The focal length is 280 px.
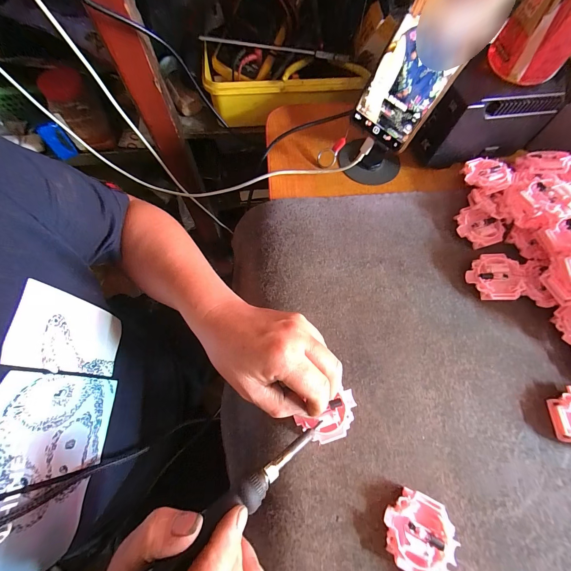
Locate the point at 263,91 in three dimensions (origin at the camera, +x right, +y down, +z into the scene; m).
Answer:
(-0.033, -0.297, 0.423)

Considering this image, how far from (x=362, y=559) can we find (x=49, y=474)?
258mm

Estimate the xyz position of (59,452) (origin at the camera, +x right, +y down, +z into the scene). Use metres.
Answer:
(-0.189, 0.140, 0.233)

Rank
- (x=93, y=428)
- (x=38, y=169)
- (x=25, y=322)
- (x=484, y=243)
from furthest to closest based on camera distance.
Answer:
(x=484, y=243), (x=93, y=428), (x=38, y=169), (x=25, y=322)

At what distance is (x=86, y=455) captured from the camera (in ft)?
0.858

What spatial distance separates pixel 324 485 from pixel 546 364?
25.3 centimetres

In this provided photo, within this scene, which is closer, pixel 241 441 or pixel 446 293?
pixel 241 441

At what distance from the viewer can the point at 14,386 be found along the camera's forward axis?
197mm

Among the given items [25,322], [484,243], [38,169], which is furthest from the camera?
[484,243]

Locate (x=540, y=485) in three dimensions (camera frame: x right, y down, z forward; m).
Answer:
(0.224, 0.176, 0.244)

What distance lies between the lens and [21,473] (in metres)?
0.199

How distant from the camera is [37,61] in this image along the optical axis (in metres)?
0.481

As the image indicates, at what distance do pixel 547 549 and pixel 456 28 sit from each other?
1.475ft

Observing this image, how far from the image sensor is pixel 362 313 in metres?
0.294

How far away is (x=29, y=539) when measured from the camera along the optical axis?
7.85 inches

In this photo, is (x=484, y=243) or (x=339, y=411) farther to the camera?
(x=484, y=243)

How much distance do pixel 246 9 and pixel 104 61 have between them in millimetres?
339

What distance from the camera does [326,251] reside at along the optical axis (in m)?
0.320

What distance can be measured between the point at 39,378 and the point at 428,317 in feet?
1.160

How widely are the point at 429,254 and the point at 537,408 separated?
7.13 inches

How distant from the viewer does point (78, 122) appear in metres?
0.530

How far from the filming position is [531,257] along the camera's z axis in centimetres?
31.6
